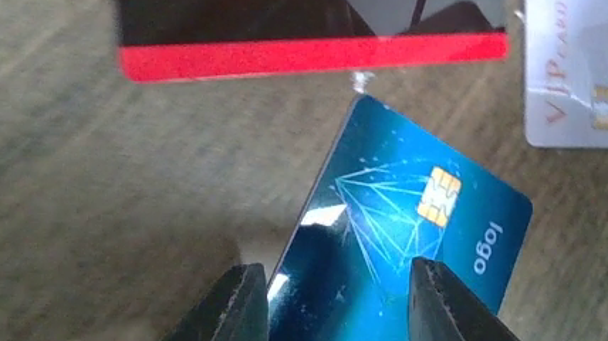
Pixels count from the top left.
Which way, right or left, should the blue card at <397, 196> be pushed, as seen from the camera, to bring it to the middle of the picture?
a) right
b) left
b
For someone facing the lens head-on, which arm, left or right, could reach the blue card at <397, 196> without crossing their body?
a) left
b) right
a
